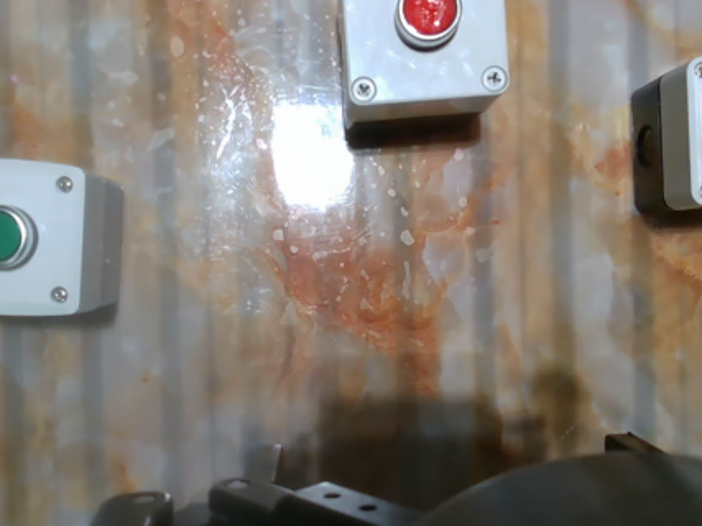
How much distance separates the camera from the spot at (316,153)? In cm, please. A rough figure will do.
43 centimetres.

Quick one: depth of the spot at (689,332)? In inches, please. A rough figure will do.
17 inches.

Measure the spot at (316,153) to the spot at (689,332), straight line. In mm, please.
238 millimetres.

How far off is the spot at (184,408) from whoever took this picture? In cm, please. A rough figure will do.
43 centimetres.

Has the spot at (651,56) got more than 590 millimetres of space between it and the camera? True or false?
False.

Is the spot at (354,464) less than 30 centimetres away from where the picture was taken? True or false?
False.

